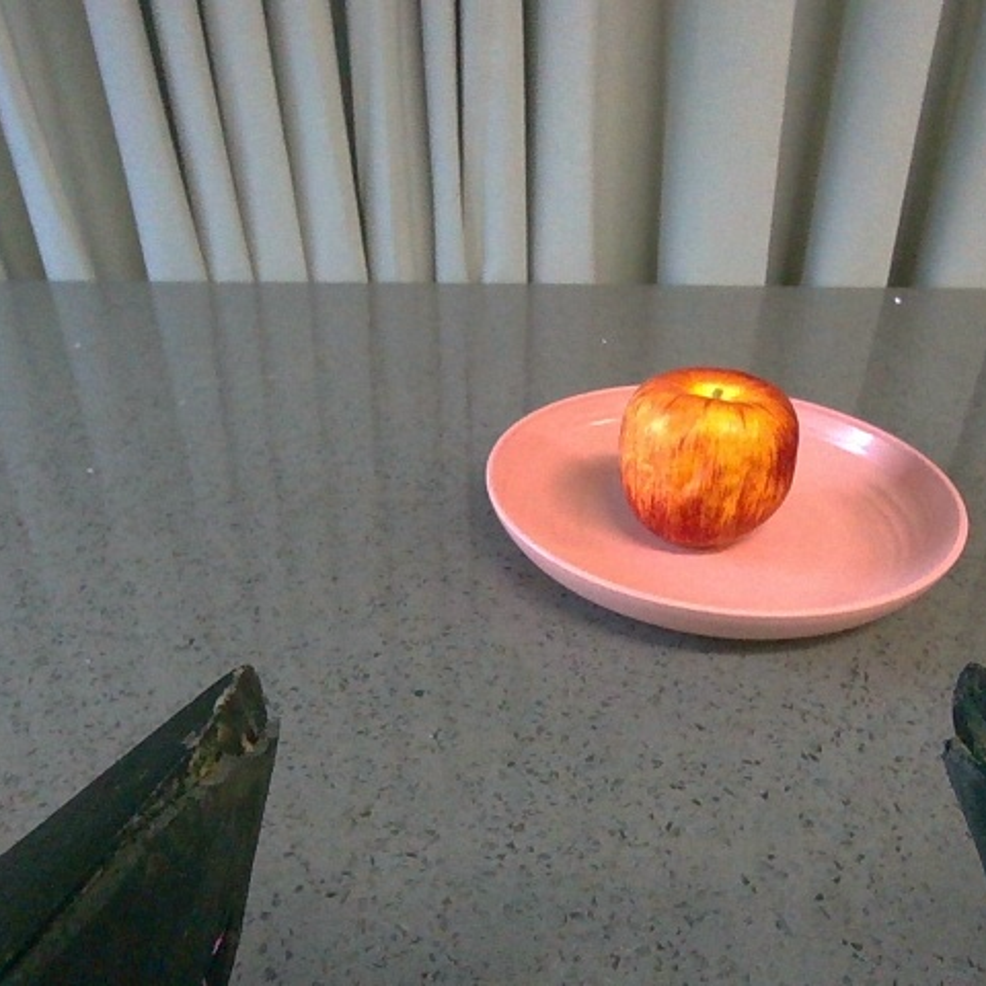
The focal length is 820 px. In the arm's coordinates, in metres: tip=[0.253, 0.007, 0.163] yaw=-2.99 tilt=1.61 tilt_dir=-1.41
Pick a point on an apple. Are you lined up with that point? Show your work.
Apple: pixel (711, 457)
Going straight down, the gripper lands: below the picture
Gap right in the picture ≈ 0.060 m
Gap up in the picture ≈ 0.189 m
Picture right, in the arm's axes = (cos(yaw), sin(yaw)) = (cos(-2.99), sin(-2.99)) = (-0.989, -0.151)
Picture up, in the arm's axes = (-sin(yaw), cos(yaw)) = (0.151, -0.989)
Move = gap right * picture right + gap up * picture up = 0.060 * (-0.989, -0.151) + 0.189 * (0.151, -0.989) = (-0.031, -0.196) m
Goal = tip + move = (0.253, 0.007) + (-0.031, -0.196) = (0.222, -0.189) m
Distance to move = sqrt((-0.031)^2 + (-0.196)^2) = 0.198 m
Lined up (within 0.02 m)? 0.198 >= 0.02, so no
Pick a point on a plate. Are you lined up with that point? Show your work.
Plate: pixel (871, 537)
Going straight down, the gripper lands: below the picture
Gap right in the picture ≈ 0.137 m
Gap up in the picture ≈ 0.213 m
Picture right, in the arm's axes = (cos(yaw), sin(yaw)) = (cos(-2.99), sin(-2.99)) = (-0.989, -0.151)
Picture up, in the arm's axes = (-sin(yaw), cos(yaw)) = (0.151, -0.989)
Move = gap right * picture right + gap up * picture up = 0.137 * (-0.989, -0.151) + 0.213 * (0.151, -0.989) = (-0.103, -0.231) m
Goal = tip + move = (0.253, 0.007) + (-0.103, -0.231) = (0.150, -0.224) m
Distance to move = sqrt((-0.103)^2 + (-0.231)^2) = 0.253 m
Lined up (within 0.02 m)? 0.253 >= 0.02, so no
